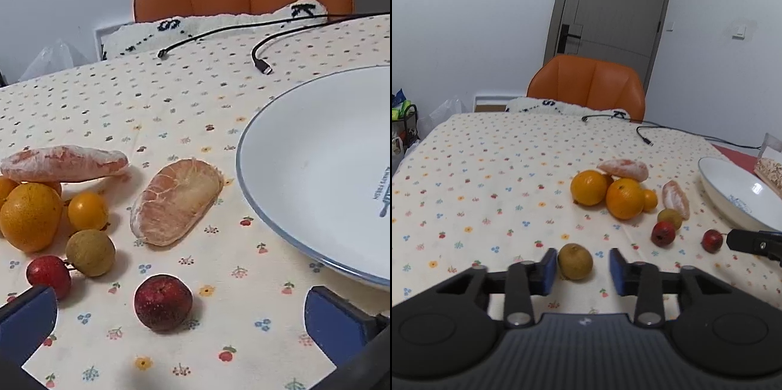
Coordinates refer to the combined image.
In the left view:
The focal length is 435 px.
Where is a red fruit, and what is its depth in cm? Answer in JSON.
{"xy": [163, 302], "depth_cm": 18.5}
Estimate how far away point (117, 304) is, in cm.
21.1
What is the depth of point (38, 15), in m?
1.709
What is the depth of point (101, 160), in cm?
27.3
